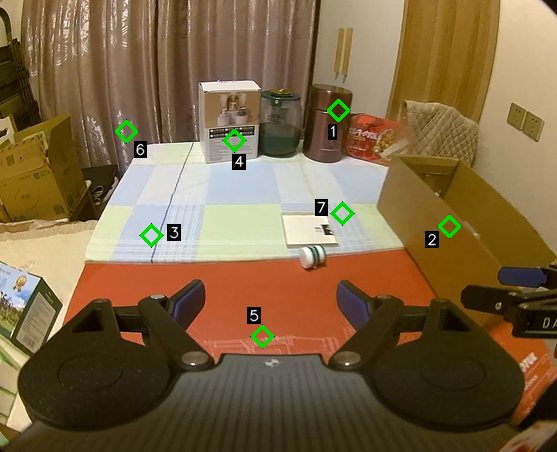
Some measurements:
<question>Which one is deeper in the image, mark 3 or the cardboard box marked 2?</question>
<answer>Mark 3.</answer>
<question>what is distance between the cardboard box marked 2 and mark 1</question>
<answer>Approximately 39.7cm.</answer>
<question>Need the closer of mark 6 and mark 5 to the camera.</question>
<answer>Mark 5, by the look of it.</answer>
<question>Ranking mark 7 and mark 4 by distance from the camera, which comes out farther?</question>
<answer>Mark 4 is further.</answer>
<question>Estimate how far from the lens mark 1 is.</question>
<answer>I'd say 57.9cm.</answer>
